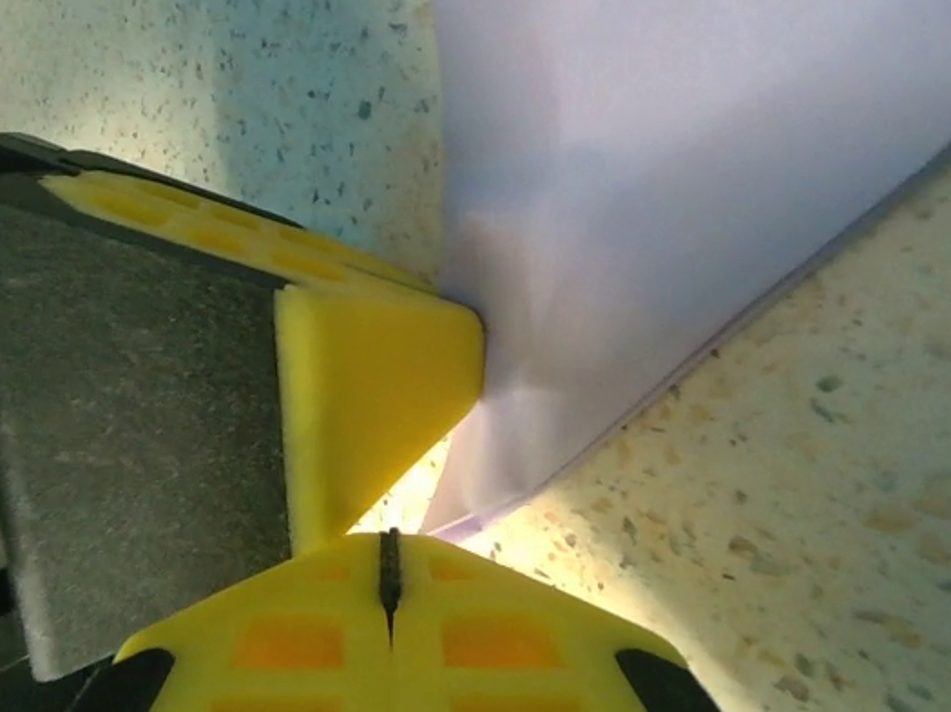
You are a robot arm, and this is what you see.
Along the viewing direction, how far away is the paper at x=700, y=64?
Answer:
76 millimeters.
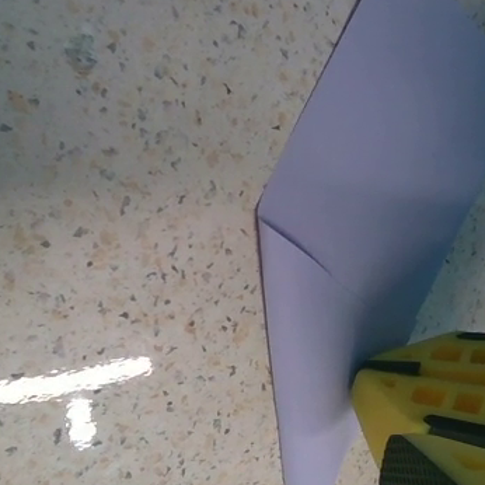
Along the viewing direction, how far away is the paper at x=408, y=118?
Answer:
194 millimeters.
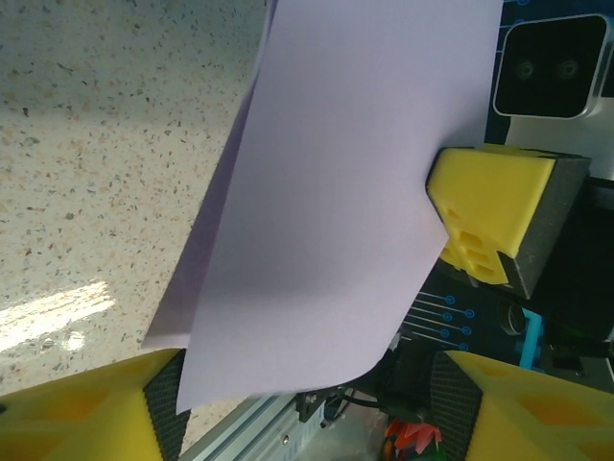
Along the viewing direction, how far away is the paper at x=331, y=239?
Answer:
106 millimeters.
